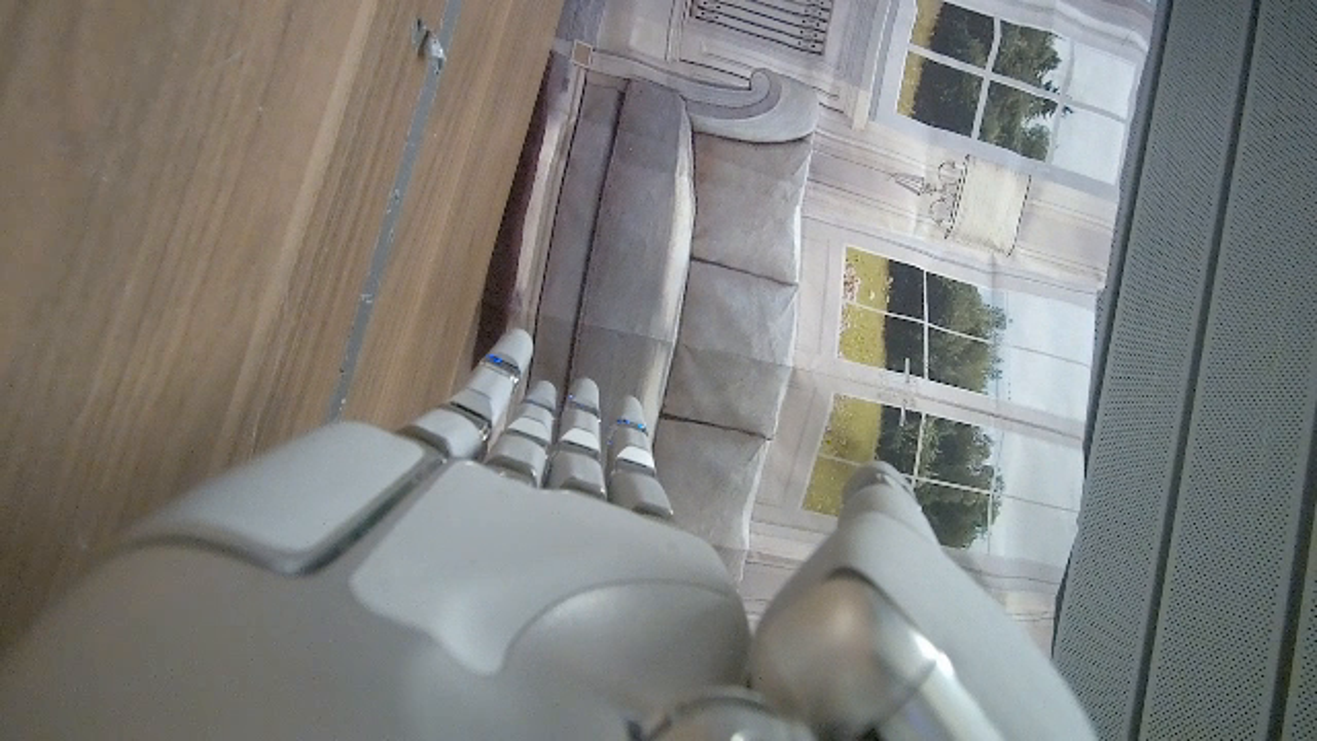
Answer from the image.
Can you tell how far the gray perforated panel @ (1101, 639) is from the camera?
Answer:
around 107.9 centimetres
